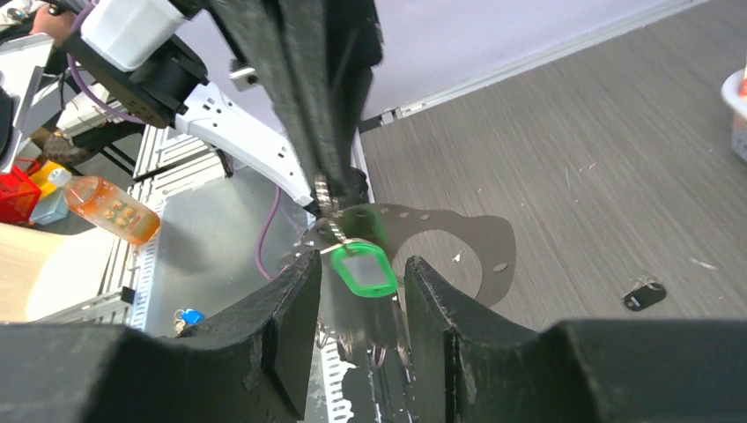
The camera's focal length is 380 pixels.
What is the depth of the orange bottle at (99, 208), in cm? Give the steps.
Real size: about 7.7 cm
Edge pixels: (91, 222), (114, 185)
Size in the image = sqrt((114 - 91)^2 + (222 - 185)^2) = 44 px
Depth = focal length * real size / size in the image = 380 * 7.7 / 44 = 66.5 cm
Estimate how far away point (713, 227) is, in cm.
47.0
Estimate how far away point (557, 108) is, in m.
0.639
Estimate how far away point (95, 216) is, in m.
0.692
